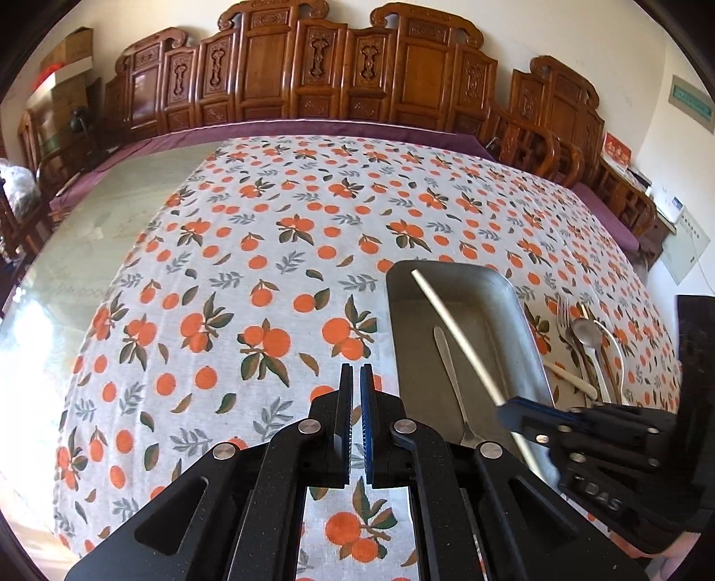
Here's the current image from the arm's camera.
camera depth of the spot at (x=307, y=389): 20.5 cm.
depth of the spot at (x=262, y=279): 26.8 cm.
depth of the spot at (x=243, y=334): 22.8 cm.
